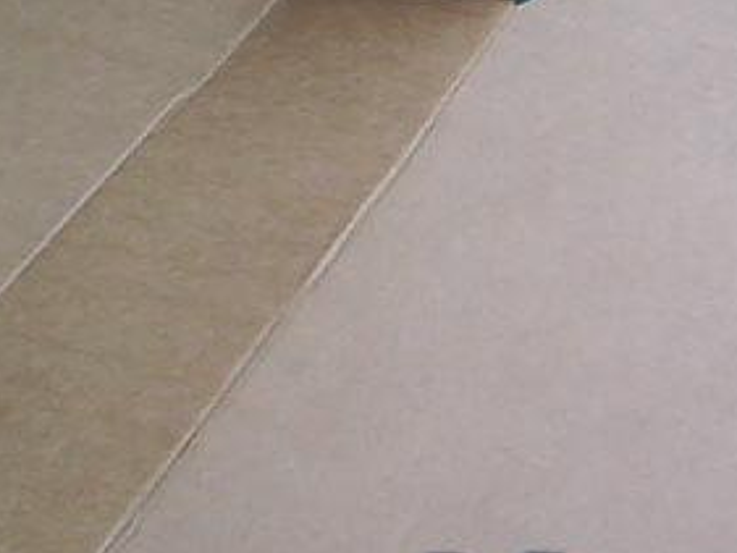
What's the depth of the surface at (216,32) in this frame?
Answer:
approx. 50.0 cm
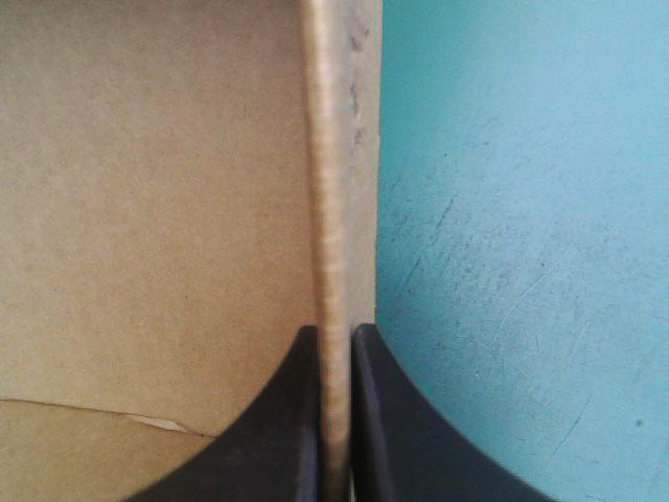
What's the depth of the surface at (489,268) in this frame?
Answer:
approx. 38.4 cm
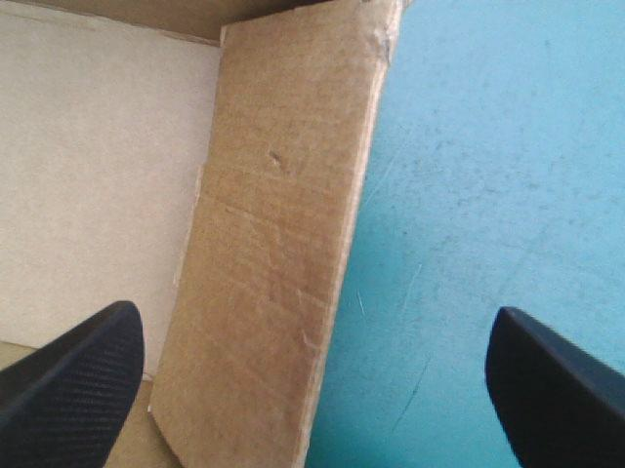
What's the depth of the surface at (392,362) in this frame?
Answer:
approx. 25.3 cm
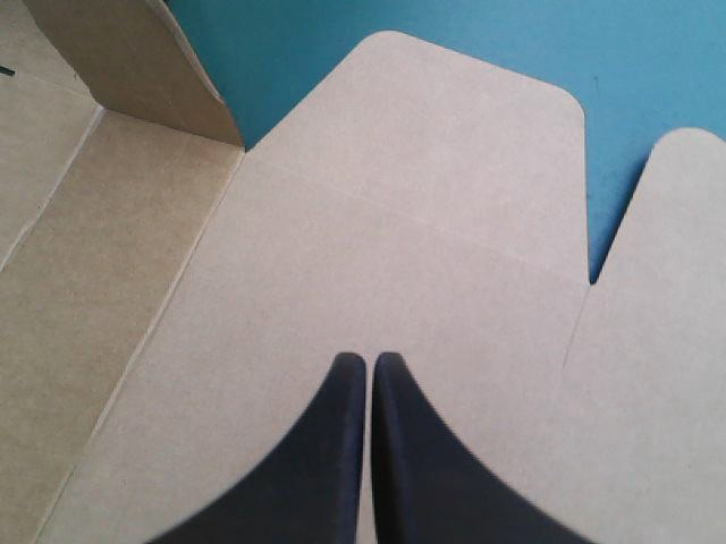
What's the depth of the surface at (695,68) in this frame?
Answer:
approx. 30.1 cm
